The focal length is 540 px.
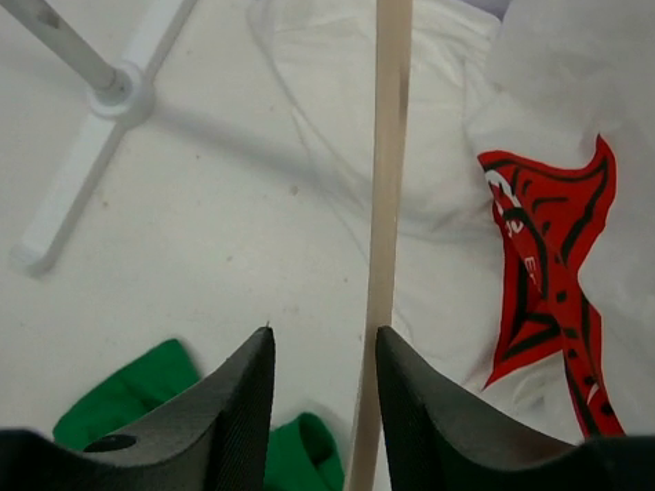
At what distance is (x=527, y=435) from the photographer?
7.7 cm

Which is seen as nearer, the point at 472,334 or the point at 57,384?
the point at 472,334

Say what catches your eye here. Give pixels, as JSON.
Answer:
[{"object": "wooden hanger", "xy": [388, 124]}]

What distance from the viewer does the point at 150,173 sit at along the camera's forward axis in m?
0.51

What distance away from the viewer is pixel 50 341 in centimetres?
48.9

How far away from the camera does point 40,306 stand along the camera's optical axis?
1.630ft

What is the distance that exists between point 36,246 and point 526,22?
44.4cm

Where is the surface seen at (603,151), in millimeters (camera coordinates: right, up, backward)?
(157, 54, -306)

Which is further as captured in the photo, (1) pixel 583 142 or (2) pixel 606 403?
(1) pixel 583 142

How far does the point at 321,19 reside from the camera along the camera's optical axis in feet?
1.57

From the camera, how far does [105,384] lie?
18.18 inches

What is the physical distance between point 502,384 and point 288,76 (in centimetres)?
31.5

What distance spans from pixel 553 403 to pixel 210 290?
0.29 meters

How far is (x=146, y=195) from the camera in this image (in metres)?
0.51

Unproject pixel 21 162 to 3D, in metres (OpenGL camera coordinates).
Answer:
(-0.301, 0.082, -0.532)

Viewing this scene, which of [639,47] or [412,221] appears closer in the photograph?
[639,47]

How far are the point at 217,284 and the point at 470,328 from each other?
0.716 ft

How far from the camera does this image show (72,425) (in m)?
0.43
